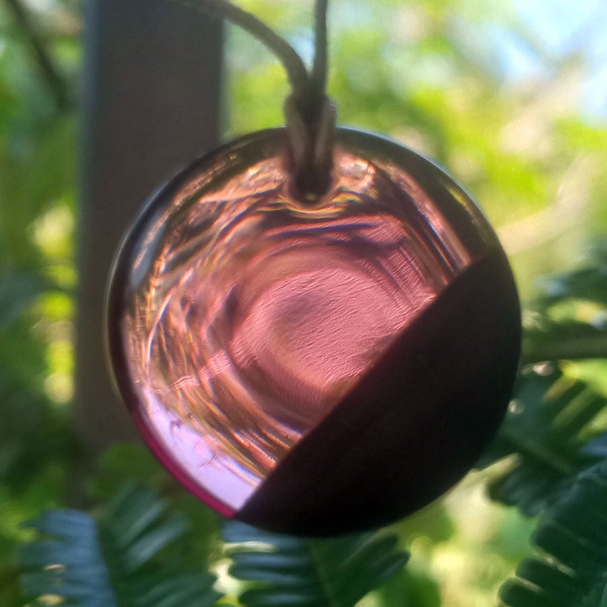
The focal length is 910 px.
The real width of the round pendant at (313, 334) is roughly 4 cm.
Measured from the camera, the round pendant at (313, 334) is 8 cm away.
